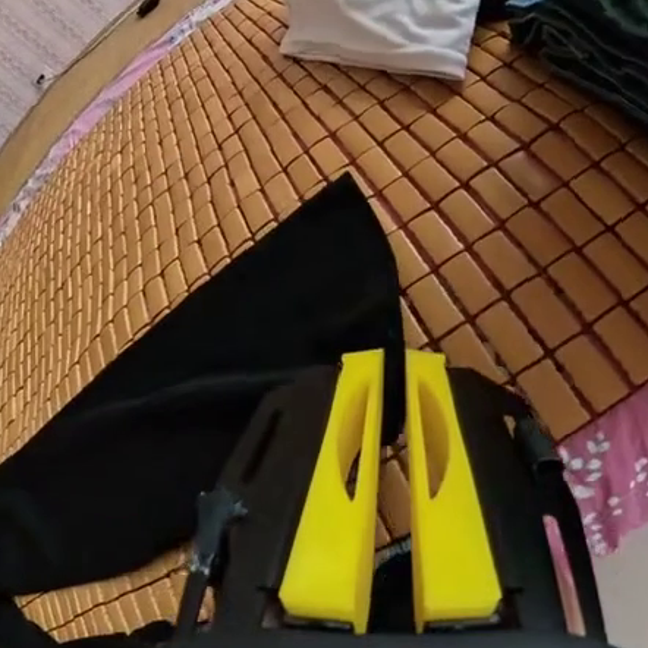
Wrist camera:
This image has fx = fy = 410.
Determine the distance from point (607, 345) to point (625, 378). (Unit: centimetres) 1.9 cm
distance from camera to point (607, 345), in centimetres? 16.6 cm
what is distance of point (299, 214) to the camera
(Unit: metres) 0.294 m
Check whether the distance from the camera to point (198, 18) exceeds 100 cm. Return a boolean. false
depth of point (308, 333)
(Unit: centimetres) 25.7 cm
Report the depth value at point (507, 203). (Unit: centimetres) 22.0 cm
